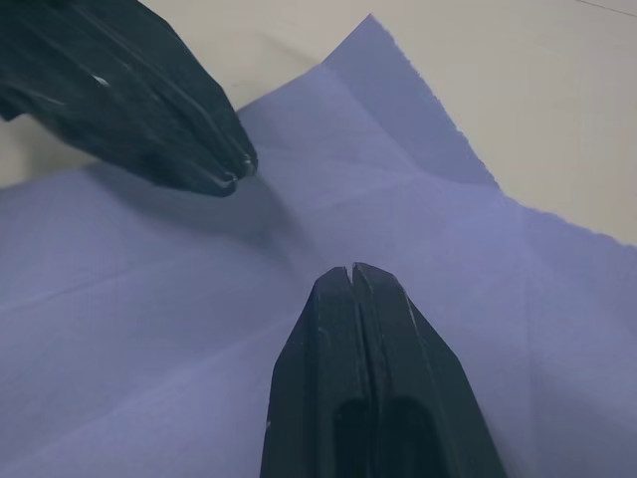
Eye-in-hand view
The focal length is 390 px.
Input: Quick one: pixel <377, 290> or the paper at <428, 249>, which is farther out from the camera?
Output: paper at <428, 249>
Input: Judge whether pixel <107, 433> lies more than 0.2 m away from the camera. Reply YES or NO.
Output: NO.
